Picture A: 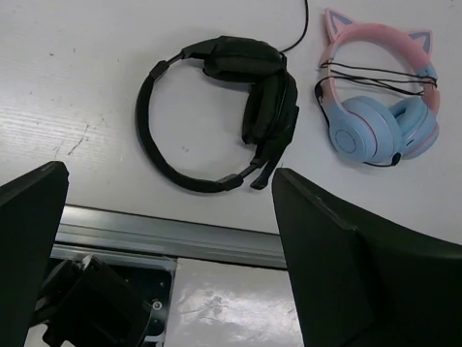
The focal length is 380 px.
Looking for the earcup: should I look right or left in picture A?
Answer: Right
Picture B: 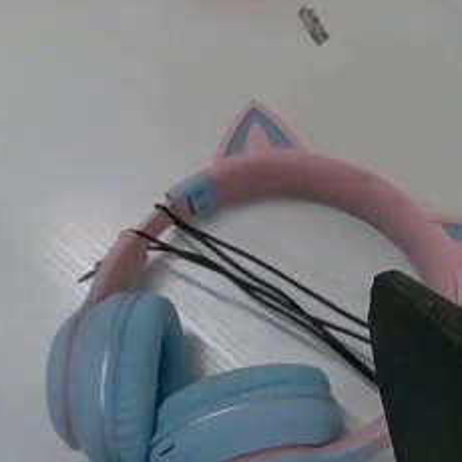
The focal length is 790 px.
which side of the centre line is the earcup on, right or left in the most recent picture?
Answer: Left
